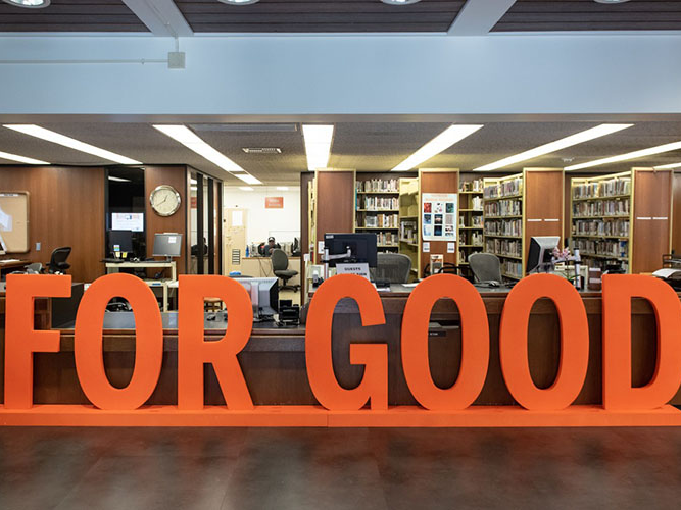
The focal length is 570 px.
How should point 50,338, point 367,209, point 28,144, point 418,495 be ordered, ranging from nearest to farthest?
point 418,495 → point 50,338 → point 28,144 → point 367,209

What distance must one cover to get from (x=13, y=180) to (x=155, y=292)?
3.64m

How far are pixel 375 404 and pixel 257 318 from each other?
123 cm

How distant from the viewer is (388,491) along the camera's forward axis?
11.1 ft

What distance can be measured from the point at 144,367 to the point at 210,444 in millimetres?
864

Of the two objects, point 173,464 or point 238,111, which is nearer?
point 173,464

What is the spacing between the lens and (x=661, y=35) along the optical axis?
4.84 m

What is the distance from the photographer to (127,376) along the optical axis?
4.68m

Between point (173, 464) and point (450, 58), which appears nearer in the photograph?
point (173, 464)

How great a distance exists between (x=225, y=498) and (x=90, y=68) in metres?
3.62

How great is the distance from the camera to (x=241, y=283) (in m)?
4.79

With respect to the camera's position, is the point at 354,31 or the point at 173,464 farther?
the point at 354,31

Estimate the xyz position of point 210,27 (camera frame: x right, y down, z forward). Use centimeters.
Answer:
(-105, -184, 457)

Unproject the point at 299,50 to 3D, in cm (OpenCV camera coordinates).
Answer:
(-35, -172, 479)

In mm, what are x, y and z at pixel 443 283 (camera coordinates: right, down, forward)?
(817, 223, 4555)

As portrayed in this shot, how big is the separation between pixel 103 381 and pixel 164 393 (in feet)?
1.65

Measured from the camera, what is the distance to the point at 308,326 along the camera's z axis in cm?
449

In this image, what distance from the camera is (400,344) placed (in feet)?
15.6

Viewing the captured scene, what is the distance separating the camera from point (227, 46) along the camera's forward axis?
4776 mm

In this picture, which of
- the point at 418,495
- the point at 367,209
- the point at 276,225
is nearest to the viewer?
the point at 418,495

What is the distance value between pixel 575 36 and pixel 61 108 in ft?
14.3

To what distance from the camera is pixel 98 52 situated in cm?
475

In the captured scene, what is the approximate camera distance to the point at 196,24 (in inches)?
178
